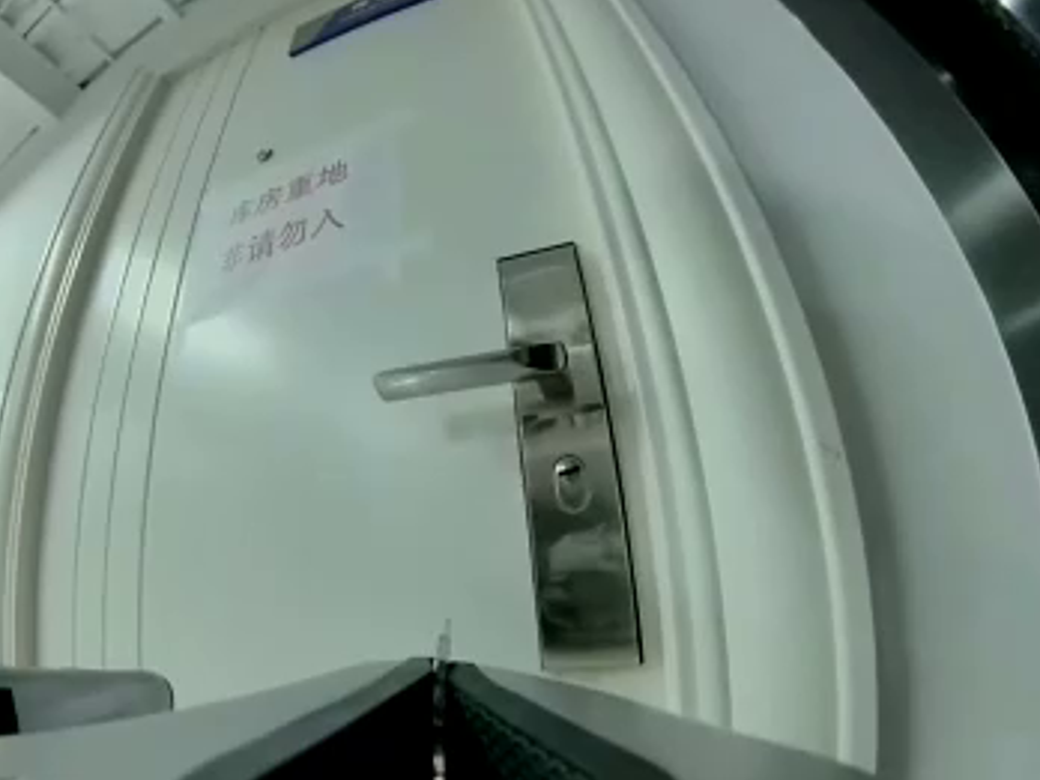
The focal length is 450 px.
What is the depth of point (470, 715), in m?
0.09
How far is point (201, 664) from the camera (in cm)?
38.4
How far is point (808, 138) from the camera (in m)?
0.28
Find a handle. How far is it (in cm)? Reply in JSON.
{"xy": [521, 363], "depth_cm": 28.8}
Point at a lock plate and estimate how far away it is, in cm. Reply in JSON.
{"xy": [581, 593], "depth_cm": 29.2}
